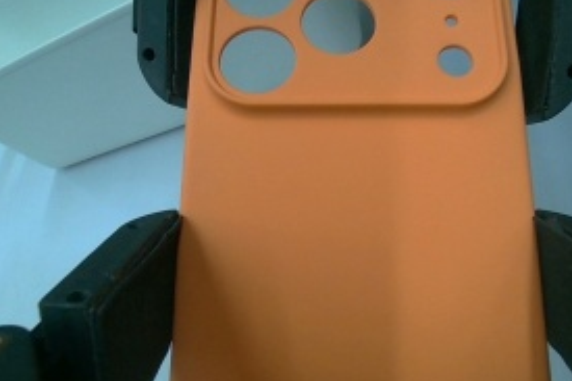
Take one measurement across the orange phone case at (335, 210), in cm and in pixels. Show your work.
True span: about 6.8 cm
Opposite edges: (182, 210), (533, 210)
Span in pixels = 533 - 182 = 351 px
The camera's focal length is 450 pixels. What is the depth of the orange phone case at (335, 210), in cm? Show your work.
Depth = focal length * true span / span in pixels = 450 * 6.8 / 351 = 8.7 cm
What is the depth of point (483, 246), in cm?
8.4
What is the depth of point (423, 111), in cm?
9.0
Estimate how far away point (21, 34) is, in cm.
34.2
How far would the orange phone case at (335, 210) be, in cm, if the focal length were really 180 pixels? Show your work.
Depth = focal length * true span / span in pixels = 180 * 6.8 / 351 = 3.5 cm
